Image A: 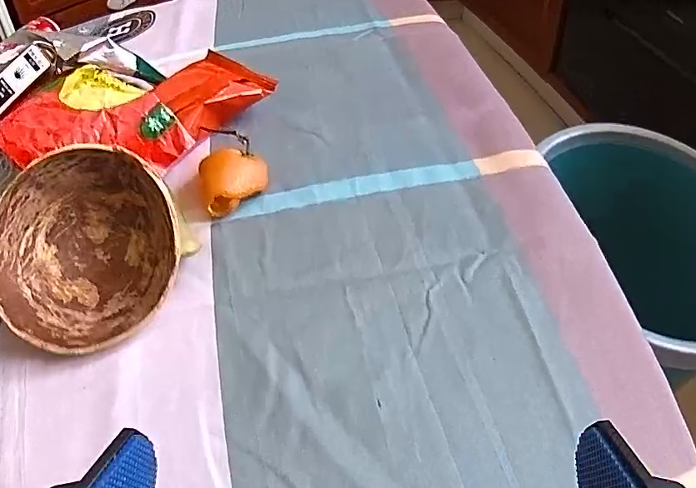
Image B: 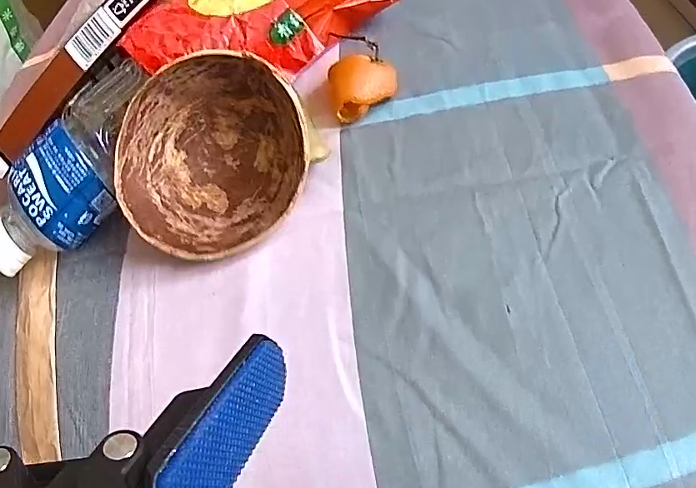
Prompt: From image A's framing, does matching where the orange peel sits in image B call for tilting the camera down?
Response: yes

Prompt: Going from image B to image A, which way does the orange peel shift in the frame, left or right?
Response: left

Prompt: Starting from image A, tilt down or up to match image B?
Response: down

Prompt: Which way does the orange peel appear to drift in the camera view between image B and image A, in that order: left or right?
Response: left

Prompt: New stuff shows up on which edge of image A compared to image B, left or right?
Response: right

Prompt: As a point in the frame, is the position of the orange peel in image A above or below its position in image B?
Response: below

